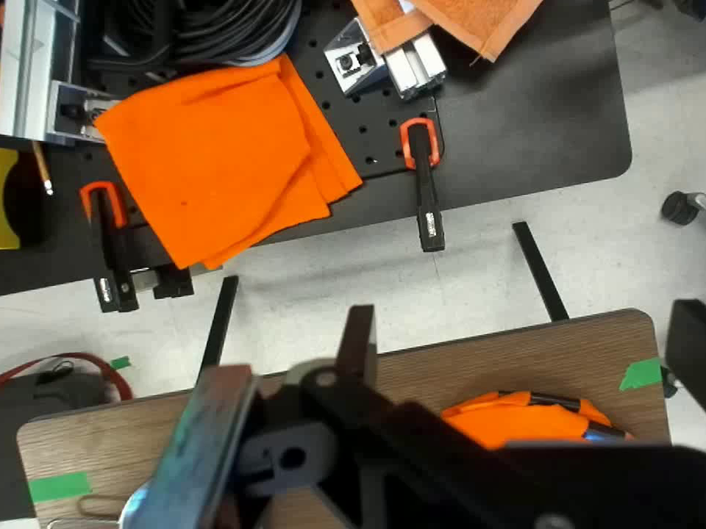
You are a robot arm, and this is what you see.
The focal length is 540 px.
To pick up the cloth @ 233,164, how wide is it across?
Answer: 6.7 inches
